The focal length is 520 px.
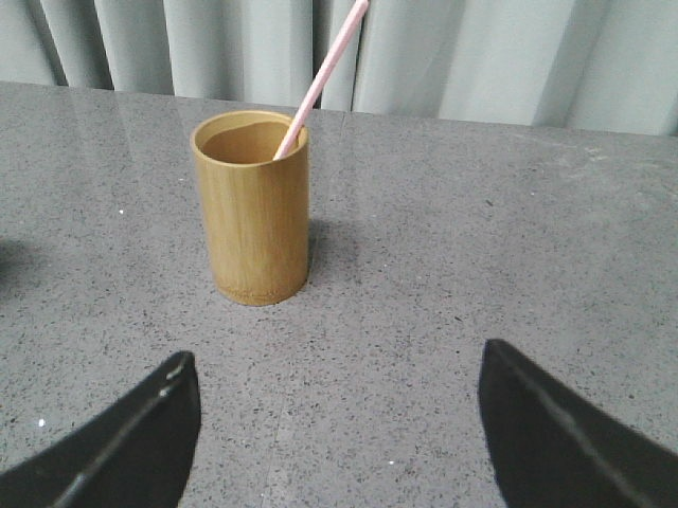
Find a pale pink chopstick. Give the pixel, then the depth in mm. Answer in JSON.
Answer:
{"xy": [321, 80], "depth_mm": 359}

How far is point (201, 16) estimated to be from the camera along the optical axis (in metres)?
0.654

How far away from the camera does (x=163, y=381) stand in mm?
97

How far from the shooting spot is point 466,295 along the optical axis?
0.432 m

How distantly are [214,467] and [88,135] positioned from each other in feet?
1.481

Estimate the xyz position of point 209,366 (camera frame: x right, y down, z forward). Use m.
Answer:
(-0.088, 0.087, 0.365)

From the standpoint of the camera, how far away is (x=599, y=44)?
62.9cm

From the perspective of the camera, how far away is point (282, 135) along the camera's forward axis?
388 mm

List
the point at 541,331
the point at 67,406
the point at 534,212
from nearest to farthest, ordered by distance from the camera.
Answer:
the point at 67,406, the point at 541,331, the point at 534,212

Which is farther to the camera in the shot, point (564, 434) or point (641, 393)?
point (641, 393)

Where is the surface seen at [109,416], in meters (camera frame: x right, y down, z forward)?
(-0.037, 0.028, 0.086)

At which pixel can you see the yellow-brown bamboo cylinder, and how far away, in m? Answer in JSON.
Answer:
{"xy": [252, 206], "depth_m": 0.347}

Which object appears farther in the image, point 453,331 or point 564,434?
point 453,331

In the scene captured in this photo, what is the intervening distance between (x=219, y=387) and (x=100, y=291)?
141mm

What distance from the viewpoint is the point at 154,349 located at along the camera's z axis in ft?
1.230

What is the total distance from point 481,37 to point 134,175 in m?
0.444

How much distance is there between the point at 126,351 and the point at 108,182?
23.3 cm

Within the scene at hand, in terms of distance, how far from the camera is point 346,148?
0.618 m

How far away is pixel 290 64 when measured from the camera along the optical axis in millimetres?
664
